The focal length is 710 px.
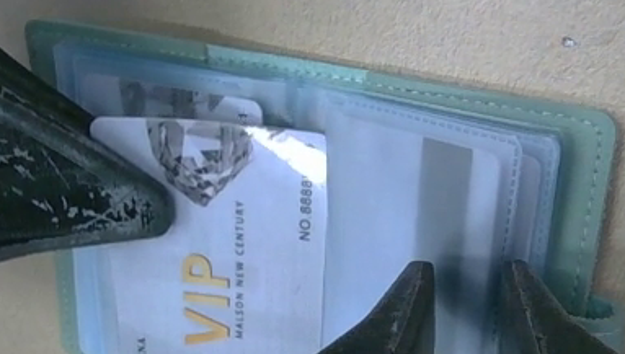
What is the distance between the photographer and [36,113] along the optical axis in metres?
0.16

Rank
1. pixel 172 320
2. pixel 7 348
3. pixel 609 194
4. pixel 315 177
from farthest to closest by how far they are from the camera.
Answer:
1. pixel 7 348
2. pixel 172 320
3. pixel 315 177
4. pixel 609 194

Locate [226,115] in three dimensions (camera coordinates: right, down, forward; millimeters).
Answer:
(-20, -15, 182)

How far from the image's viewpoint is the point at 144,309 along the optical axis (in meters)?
0.20

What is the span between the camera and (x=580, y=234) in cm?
14.6

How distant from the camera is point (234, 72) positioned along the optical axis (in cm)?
18.4

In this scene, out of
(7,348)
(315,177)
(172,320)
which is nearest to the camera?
(315,177)

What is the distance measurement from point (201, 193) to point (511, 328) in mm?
86

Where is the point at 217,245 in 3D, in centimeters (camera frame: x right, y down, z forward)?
(-2.2, 1.7, 18.5)

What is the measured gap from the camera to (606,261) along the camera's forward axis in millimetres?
144

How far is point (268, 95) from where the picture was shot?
0.582 ft

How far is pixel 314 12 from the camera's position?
17.1 centimetres

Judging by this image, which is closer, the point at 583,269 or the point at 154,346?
the point at 583,269

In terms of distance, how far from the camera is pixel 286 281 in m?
0.18

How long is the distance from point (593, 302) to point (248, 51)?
10.2cm

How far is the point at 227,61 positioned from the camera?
0.18 metres

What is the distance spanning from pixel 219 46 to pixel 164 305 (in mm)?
70

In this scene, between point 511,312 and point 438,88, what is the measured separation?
0.06 m

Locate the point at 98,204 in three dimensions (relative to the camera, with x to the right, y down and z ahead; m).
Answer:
(-0.046, 0.006, 0.173)

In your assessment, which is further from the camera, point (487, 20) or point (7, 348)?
point (7, 348)

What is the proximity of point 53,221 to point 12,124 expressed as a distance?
0.02 m

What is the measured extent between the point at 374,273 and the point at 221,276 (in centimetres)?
4.2
